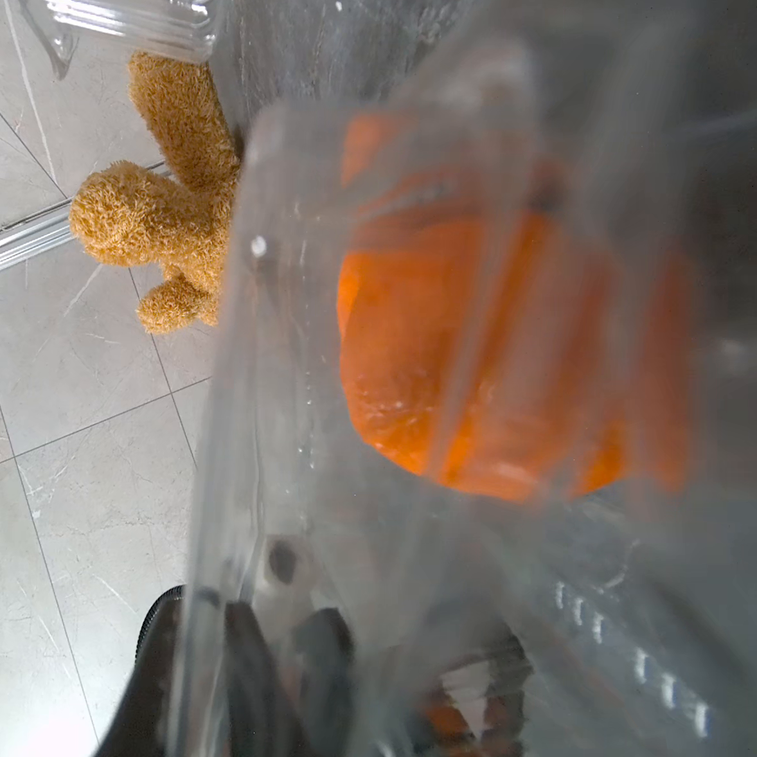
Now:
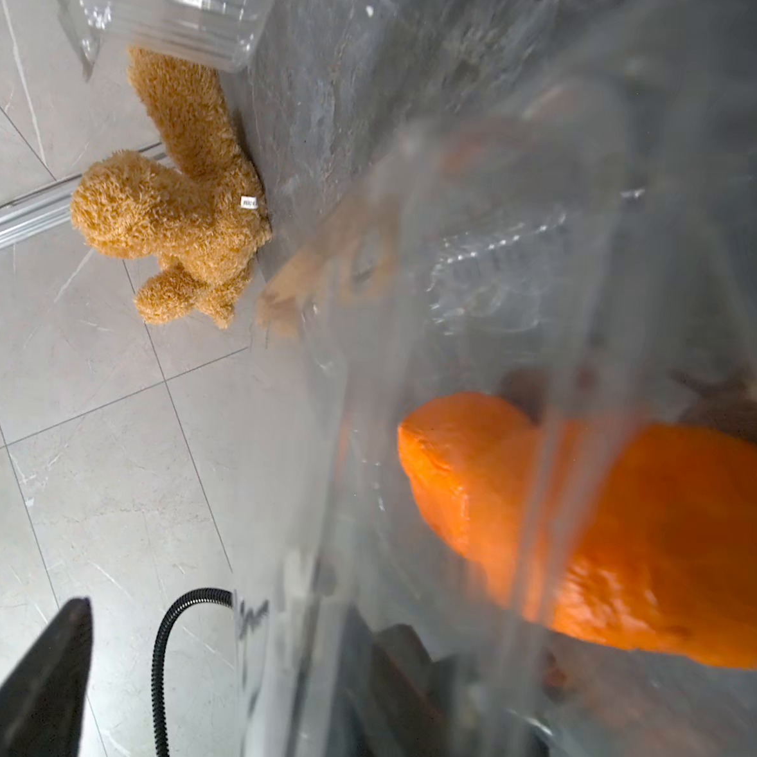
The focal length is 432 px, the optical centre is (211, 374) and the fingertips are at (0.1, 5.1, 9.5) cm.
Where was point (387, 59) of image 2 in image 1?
[356, 52]
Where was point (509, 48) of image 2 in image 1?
[460, 22]
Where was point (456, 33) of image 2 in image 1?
[413, 15]
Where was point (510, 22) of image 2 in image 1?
out of view
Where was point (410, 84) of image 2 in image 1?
[378, 73]
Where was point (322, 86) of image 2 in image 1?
[305, 87]
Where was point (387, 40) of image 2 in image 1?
[356, 33]
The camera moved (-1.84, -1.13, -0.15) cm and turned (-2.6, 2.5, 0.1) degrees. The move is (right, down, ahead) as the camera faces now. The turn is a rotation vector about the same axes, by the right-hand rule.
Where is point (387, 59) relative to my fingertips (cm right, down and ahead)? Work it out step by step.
In image 1: (356, 52)
Lens distortion: small
Corrected for the turn = (356, 52) rotated by (2.6, -2.5, -0.1) degrees = (339, 25)
Disparity in x = 339 - 387 = -48 px
Pixels from centre = 339 - 211 = 128 px
Depth = (focal length * move right - pixels from centre * move ahead) / disparity = (432 * (-1.84) - 128 * (-0.15)) / (-48) = (-794.88 - (-19.2)) / (-48) = -775.68 / (-48) = 16.2 cm
Right of the camera ≈ 6.6 cm
Down from the camera ≈ -11.0 cm
Offset = (right, down, depth) - fingertips = (6.6, -11.0, 16.2) - (0.1, 5.1, 9.5) = (6.5, -16.1, 6.7) cm
Would closing now pinch that exact spot? no
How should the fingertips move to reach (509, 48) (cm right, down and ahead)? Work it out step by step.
In image 1: (460, 22)
Lens distortion: small
Corrected for the turn = (460, 22) rotated by (2.6, -2.5, -0.1) degrees = (444, -3)
Disparity in x = 444 - 509 = -65 px
Pixels from centre = 444 - 211 = 233 px
Depth = (focal length * move right - pixels from centre * move ahead) / disparity = (432 * (-1.84) - 233 * (-0.15)) / (-65) = (-794.88 - (-34.95)) / (-65) = -759.93 / (-65) = 11.7 cm
Right of the camera ≈ 8.1 cm
Down from the camera ≈ -8.3 cm
Offset = (right, down, depth) - fingertips = (8.1, -8.3, 11.7) - (0.1, 5.1, 9.5) = (8.0, -13.4, 2.2) cm
Would closing now pinch that exact spot? no
